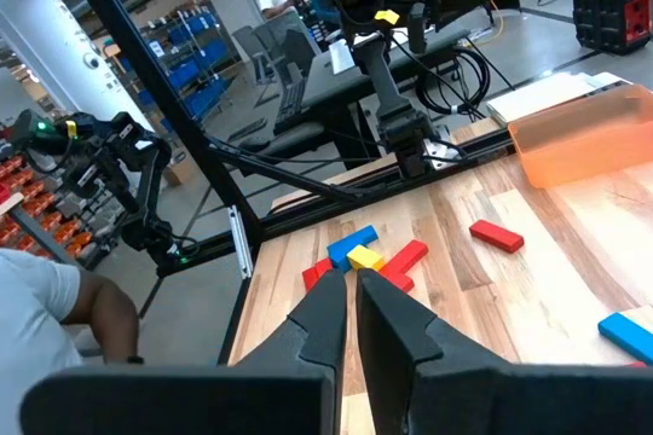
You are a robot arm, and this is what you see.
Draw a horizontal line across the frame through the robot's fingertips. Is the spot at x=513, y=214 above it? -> yes
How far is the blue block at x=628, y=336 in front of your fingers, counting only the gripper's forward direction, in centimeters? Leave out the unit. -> 21
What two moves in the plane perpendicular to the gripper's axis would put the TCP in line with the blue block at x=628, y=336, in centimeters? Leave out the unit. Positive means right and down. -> [+29, +18]
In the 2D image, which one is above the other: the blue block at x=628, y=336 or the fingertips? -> the fingertips
